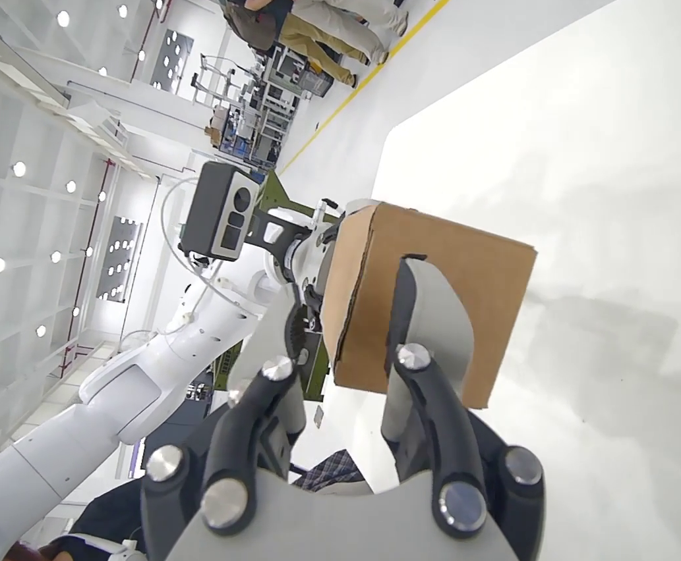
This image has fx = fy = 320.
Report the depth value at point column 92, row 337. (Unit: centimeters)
574.0 cm

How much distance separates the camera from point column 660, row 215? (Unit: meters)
0.198 m

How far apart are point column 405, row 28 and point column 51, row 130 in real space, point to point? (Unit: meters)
5.257 m

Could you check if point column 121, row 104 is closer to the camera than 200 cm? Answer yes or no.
no

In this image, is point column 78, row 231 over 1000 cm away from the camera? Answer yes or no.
no

